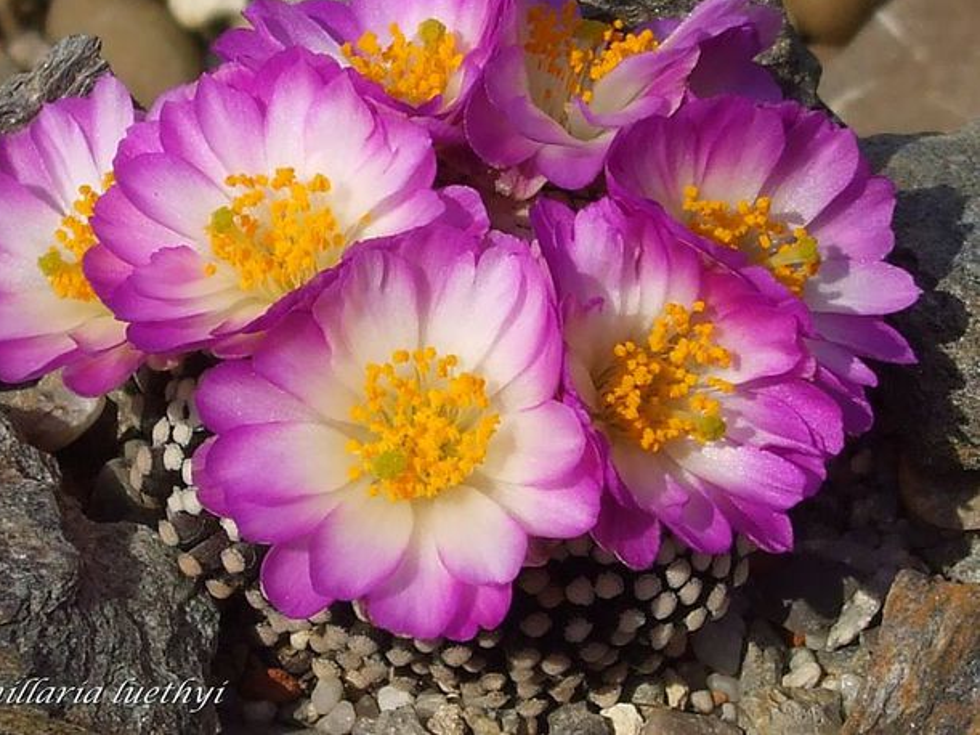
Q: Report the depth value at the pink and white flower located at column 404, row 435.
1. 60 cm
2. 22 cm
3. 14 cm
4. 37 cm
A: 3.
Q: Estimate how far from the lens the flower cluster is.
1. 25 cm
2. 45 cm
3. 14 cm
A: 3.
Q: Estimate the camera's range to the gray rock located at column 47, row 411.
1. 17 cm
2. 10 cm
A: 1.
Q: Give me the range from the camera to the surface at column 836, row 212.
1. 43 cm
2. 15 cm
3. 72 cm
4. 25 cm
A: 2.
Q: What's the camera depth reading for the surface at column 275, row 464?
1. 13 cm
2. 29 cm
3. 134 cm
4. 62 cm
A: 1.
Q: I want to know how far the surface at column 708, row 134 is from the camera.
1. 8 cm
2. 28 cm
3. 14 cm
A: 3.
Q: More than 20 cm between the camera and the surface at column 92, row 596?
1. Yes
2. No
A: 2.
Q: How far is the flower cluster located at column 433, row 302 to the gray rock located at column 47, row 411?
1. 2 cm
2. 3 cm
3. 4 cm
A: 3.
